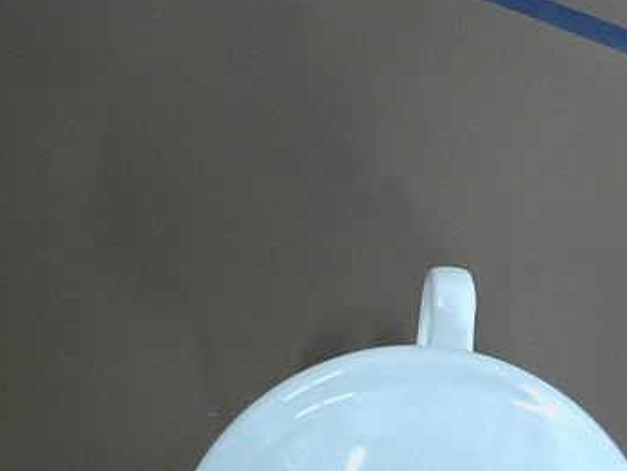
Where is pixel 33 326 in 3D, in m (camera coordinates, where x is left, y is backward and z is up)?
(0.116, -0.355, -0.038)

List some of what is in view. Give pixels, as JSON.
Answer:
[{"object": "handle", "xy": [448, 306]}]

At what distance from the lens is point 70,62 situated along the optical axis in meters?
0.36

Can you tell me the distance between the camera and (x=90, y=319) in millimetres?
354

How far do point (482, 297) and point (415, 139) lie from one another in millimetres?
72

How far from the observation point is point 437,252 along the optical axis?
1.145 ft

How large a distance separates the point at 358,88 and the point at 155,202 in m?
0.10

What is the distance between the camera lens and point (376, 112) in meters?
0.35

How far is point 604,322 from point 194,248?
0.575 ft

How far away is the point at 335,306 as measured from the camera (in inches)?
13.80

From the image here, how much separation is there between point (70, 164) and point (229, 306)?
0.09 metres

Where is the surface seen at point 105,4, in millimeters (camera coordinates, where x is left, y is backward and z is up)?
(88, -357, 98)

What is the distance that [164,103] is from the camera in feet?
1.17

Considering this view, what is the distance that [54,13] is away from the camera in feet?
1.17

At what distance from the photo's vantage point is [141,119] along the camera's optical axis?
0.35 meters
